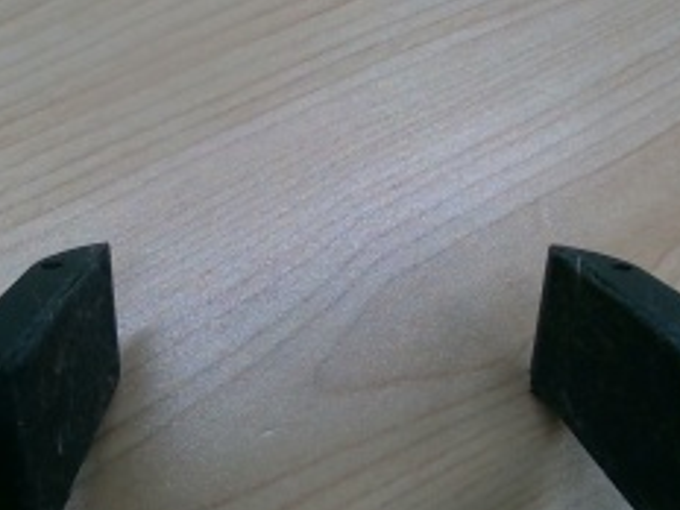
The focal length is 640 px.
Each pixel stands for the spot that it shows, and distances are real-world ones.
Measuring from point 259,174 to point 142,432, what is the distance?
0.054m

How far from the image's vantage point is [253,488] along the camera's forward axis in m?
0.096

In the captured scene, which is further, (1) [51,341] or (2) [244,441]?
(2) [244,441]

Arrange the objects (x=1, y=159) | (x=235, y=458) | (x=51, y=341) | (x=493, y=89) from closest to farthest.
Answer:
(x=51, y=341) < (x=235, y=458) < (x=1, y=159) < (x=493, y=89)

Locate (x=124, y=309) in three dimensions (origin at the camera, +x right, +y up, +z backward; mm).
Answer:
(-38, -10, -108)

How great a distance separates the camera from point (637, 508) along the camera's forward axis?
0.252ft

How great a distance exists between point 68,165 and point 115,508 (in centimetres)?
6.7

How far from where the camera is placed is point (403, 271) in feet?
0.385

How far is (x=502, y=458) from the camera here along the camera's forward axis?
103 millimetres

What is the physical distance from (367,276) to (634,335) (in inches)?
1.94

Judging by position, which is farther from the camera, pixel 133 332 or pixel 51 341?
pixel 133 332

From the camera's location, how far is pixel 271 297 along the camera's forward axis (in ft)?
0.368

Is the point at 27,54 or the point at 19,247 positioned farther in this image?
the point at 27,54

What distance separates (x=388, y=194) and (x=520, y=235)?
26 millimetres

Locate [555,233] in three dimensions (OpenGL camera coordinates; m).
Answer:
(0.040, 0.004, -0.125)

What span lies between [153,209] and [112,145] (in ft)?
0.061

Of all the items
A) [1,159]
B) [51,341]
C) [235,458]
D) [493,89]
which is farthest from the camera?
[493,89]

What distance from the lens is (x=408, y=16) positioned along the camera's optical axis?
0.496 feet

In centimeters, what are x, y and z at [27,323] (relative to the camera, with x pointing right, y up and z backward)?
(-3.4, -0.8, -6.6)

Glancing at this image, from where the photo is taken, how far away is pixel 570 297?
8.9 cm

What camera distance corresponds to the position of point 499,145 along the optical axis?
0.134 m

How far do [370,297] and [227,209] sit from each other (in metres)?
0.032

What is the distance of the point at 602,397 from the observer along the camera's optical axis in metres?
0.082
